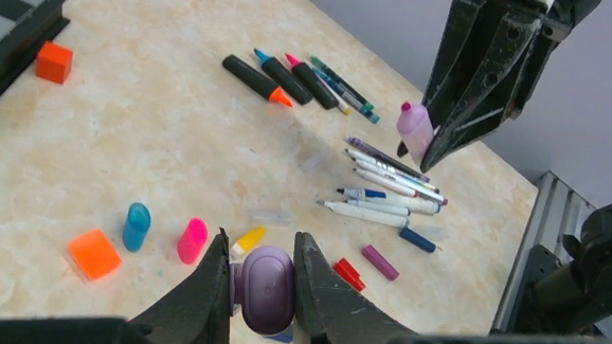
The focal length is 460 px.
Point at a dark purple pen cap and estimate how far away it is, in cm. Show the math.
Position in the image: (268, 291)
Opposite edges: (261, 247), (269, 334)
Apparent span = √((269 − 261)² + (334 − 247)²) = 87 px
True span ≈ 2.3 cm
Depth = focal length × true span ÷ apparent span = 460 × 2.3 ÷ 87 = 12.2 cm
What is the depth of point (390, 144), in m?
0.603
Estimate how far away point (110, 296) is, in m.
0.328
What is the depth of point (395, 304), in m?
0.434
